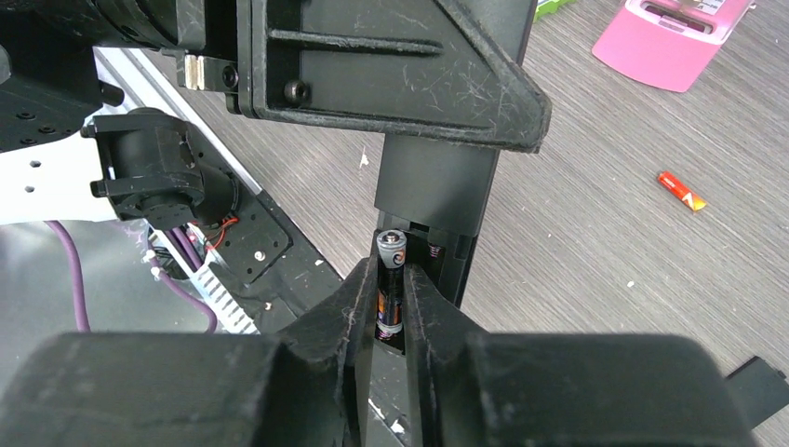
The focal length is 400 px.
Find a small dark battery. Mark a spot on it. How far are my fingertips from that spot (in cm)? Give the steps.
Where the fingertips would meet: pixel (388, 270), depth ≈ 14.9 cm
Small dark battery: pixel (390, 239), depth ≈ 13.7 cm
Forward = object depth - fingertip depth = 13.7 - 14.9 = -1.2 cm
Right of the fingertips ≈ 0.1 cm
Down from the fingertips ≈ -1.2 cm
Distance = √(forward² + right² + down²) = √((-1.2)² + 0.1² + (-1.2)²) = 1.7 cm
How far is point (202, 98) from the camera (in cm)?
46.8
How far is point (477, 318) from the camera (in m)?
0.378
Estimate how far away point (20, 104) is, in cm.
17.0
